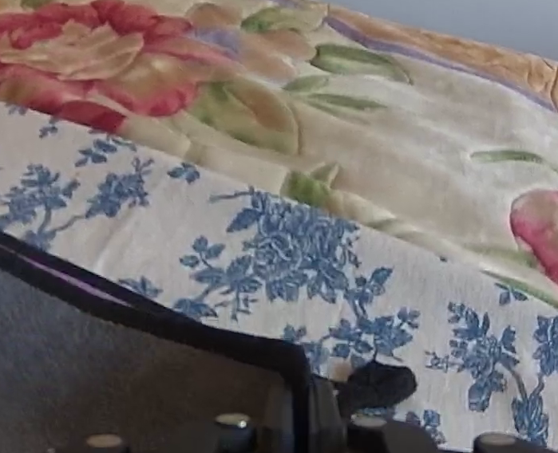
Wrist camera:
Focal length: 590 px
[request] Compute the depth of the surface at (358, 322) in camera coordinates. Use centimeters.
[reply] 25.1 cm, roughly.
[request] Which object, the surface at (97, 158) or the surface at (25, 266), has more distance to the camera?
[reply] The surface at (97, 158) is farther.
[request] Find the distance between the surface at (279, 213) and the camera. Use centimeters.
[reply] It's roughly 29.2 cm from the lens.
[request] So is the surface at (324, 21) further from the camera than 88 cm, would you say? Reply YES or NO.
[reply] NO.
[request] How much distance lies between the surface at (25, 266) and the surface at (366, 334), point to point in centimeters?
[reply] Approximately 14.5 cm.
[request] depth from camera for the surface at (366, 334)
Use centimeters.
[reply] About 24.6 cm.
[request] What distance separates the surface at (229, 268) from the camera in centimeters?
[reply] 26.4 cm.
